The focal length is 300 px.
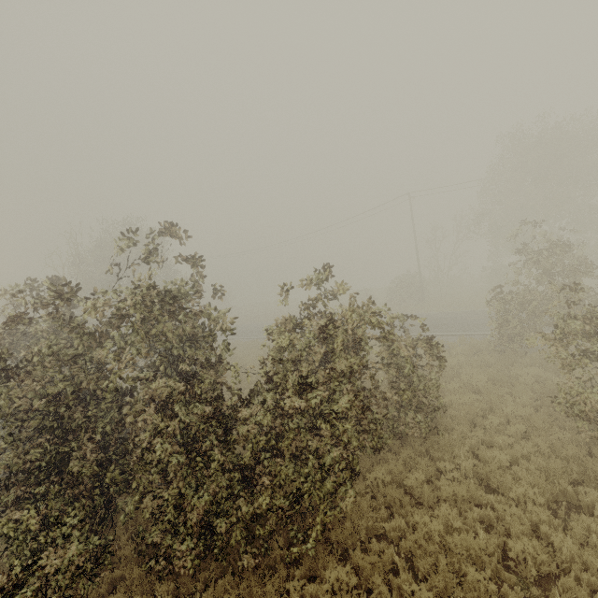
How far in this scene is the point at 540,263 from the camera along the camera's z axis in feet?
44.5

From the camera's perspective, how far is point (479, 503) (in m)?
6.93

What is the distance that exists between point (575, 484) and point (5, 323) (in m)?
13.4

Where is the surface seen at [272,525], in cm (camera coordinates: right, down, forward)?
(-54, 457, 603)

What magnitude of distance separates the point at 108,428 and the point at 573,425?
12.6 meters

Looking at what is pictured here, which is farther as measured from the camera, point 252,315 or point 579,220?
point 252,315

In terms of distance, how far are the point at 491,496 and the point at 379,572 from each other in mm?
3090

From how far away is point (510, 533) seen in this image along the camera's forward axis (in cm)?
616

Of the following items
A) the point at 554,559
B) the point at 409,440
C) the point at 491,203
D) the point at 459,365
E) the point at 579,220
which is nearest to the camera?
the point at 554,559

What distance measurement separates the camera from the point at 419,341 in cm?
920

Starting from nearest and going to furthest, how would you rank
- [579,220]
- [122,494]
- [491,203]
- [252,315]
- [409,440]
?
1. [122,494]
2. [409,440]
3. [579,220]
4. [491,203]
5. [252,315]

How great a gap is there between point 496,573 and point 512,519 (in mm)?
1059

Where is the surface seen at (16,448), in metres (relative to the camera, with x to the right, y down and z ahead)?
(-5.41, 2.85, 5.72)

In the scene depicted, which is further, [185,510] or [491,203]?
[491,203]

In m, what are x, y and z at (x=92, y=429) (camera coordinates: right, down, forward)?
(-4.66, 2.95, 6.76)

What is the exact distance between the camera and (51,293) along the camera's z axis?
6.41m

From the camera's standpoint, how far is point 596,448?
7449mm

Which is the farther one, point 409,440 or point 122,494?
point 409,440

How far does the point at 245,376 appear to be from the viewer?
1830cm

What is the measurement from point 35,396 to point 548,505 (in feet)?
37.1

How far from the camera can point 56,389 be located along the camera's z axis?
6176 mm

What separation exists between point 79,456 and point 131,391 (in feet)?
6.69
